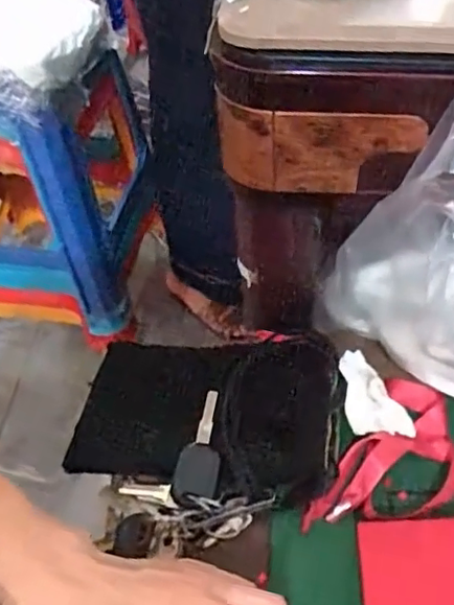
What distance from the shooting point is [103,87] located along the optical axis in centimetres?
102.6

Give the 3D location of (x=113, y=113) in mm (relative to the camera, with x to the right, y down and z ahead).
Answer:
(-193, -330, 1068)

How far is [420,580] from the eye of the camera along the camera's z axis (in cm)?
37.2

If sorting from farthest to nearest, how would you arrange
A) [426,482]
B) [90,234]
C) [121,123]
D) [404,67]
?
[121,123] > [90,234] > [426,482] > [404,67]

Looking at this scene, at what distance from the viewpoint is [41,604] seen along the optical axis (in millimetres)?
324

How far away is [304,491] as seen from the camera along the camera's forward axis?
0.429 metres

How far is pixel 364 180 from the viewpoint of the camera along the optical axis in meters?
0.417

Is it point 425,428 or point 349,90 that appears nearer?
point 349,90

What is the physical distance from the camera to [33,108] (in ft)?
2.672

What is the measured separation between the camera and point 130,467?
476mm

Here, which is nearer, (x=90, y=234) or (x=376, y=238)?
(x=376, y=238)

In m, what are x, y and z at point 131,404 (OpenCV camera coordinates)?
(-0.069, 0.075, 0.486)

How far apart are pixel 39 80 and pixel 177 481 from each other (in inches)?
23.15

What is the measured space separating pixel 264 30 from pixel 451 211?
15.7cm

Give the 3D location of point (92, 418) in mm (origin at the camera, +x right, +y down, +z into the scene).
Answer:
(-98, 84, 489)

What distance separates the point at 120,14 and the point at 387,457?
175.6 centimetres

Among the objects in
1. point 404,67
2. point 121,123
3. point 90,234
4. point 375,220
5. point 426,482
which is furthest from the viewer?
point 121,123

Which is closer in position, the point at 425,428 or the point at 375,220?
the point at 375,220

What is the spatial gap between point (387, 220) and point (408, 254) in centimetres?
2.7

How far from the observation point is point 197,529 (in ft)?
1.399

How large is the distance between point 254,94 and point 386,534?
287mm

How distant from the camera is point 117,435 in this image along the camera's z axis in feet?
1.589

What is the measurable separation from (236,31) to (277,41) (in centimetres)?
2.9
